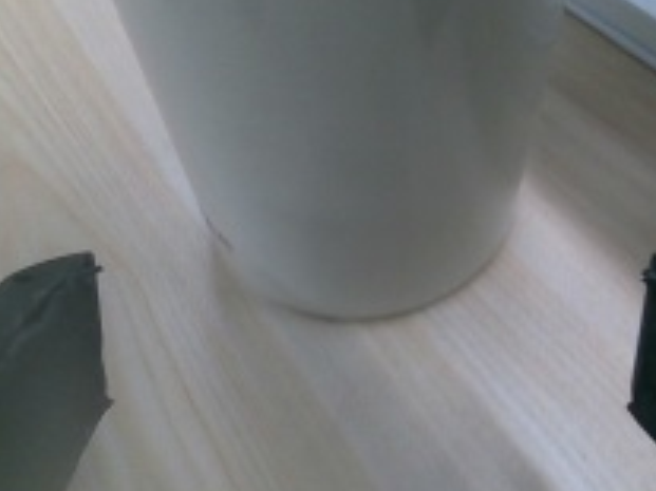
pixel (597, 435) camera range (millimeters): 139
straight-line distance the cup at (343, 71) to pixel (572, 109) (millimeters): 109
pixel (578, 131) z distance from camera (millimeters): 184
